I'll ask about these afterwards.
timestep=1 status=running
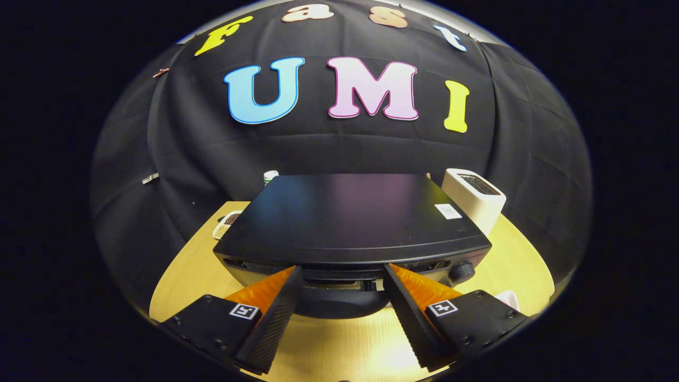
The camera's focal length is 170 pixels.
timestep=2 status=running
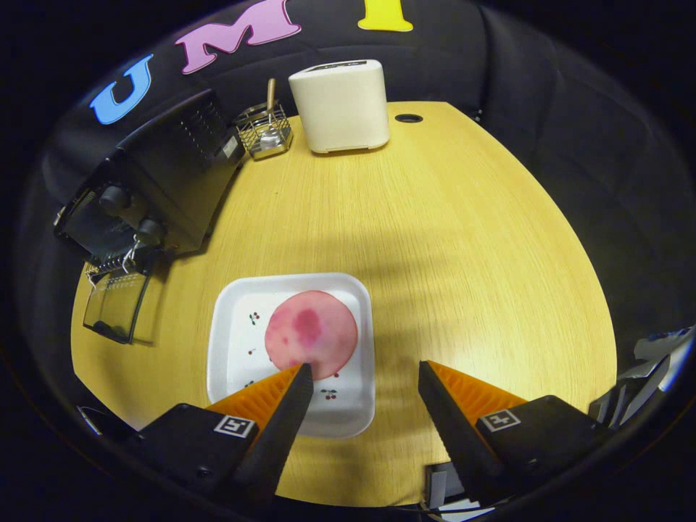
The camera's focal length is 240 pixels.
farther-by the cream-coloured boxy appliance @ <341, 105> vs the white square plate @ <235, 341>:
41 millimetres
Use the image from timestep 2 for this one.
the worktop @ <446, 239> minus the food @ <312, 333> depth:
33 millimetres
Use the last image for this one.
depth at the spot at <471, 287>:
191 millimetres
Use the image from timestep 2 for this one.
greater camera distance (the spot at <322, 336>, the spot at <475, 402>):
the spot at <322, 336>
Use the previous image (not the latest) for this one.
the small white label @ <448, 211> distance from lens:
203 millimetres
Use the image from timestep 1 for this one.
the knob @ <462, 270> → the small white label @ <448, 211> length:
93 millimetres
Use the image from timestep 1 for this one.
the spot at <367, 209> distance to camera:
214 millimetres
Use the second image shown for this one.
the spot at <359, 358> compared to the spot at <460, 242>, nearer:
the spot at <359, 358>
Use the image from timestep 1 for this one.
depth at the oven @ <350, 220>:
195 millimetres
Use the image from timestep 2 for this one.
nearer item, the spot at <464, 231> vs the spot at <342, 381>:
the spot at <342, 381>
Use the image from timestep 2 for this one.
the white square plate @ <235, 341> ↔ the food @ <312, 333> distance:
83 millimetres
